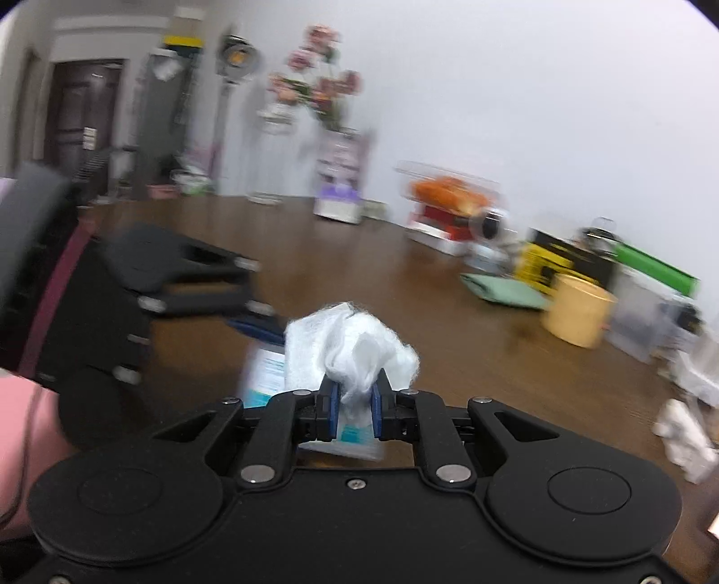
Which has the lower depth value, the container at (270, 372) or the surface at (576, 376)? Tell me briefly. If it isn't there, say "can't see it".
The container at (270, 372), by the look of it.
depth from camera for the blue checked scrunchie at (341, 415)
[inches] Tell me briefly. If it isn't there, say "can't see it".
can't see it
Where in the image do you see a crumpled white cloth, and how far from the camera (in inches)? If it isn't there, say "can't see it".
(355, 351), 5.2 in
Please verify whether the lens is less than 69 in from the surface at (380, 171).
Yes
